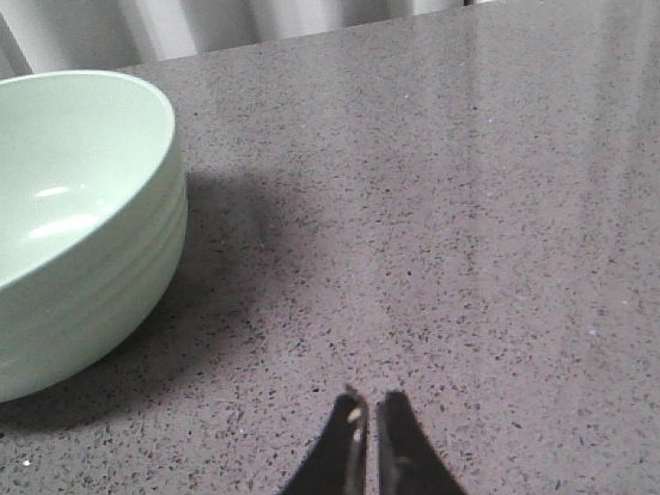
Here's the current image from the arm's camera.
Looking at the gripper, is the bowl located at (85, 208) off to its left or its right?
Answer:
Left.
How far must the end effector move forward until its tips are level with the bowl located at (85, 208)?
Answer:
0.254 m.
